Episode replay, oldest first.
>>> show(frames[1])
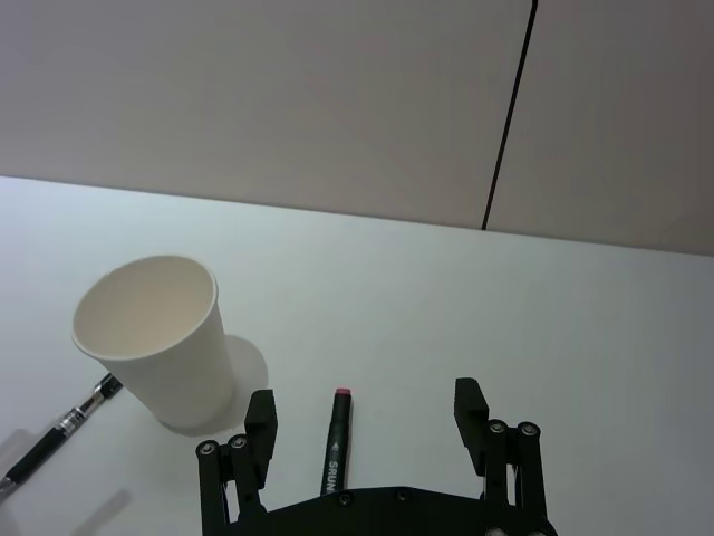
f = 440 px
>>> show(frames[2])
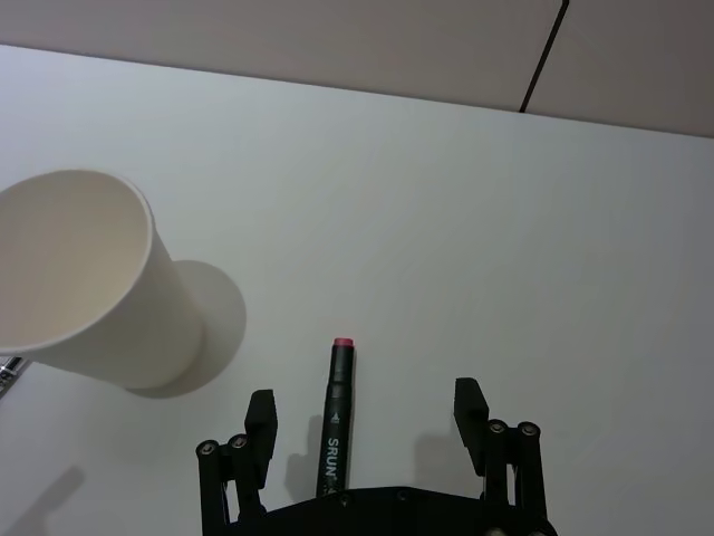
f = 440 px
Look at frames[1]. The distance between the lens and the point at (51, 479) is 31.2 centimetres.
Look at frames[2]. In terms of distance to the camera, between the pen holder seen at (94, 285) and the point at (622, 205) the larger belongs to the point at (622, 205).
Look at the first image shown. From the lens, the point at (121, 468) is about 31.8 centimetres away.
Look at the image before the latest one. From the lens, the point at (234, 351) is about 38.5 centimetres away.
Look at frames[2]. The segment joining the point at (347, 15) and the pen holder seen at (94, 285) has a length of 25.8 centimetres.
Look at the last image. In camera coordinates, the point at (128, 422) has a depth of 26.1 centimetres.
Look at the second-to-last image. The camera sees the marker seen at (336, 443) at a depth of 31.2 centimetres.
